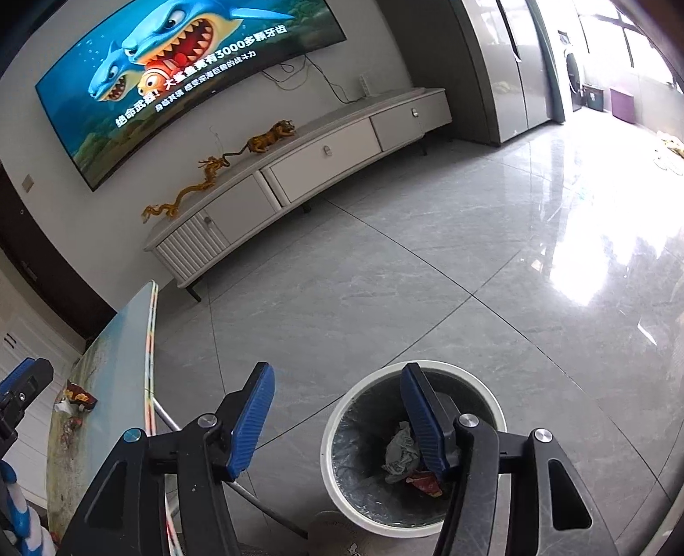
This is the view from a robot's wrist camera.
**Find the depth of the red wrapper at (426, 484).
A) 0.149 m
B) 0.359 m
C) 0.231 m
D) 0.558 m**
B

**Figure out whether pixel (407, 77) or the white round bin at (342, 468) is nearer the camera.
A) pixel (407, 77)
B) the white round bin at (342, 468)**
B

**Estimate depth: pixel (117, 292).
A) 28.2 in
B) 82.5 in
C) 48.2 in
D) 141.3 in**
C

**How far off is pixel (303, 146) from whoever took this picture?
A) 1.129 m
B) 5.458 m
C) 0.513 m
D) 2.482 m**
A

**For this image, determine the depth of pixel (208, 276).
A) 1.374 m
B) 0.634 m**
A

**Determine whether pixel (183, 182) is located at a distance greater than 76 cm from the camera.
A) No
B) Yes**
B

